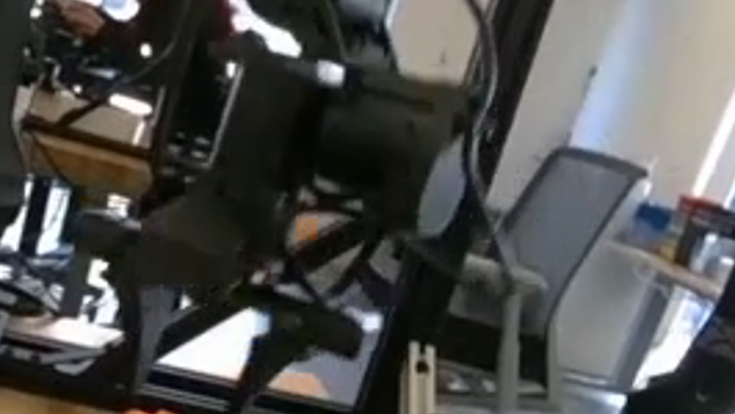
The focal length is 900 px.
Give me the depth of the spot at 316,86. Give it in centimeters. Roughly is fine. 48 centimeters.
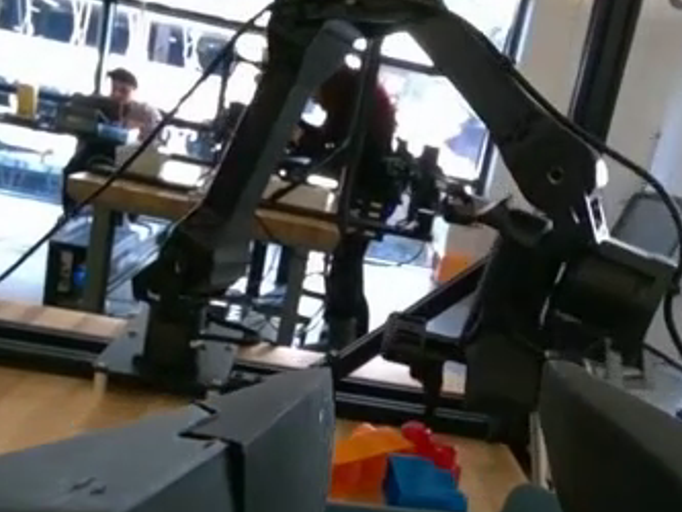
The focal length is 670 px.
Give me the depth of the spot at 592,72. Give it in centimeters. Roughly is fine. 64 centimeters.
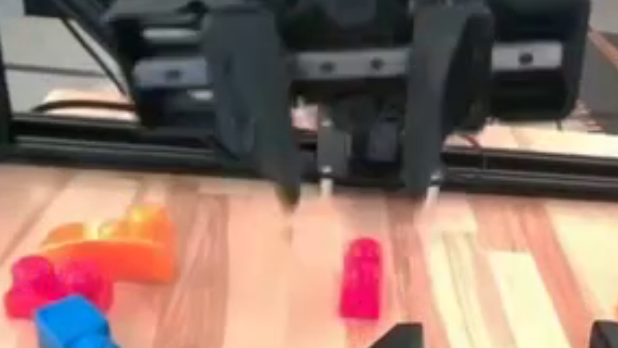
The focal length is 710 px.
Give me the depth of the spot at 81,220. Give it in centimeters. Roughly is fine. 64 centimeters.
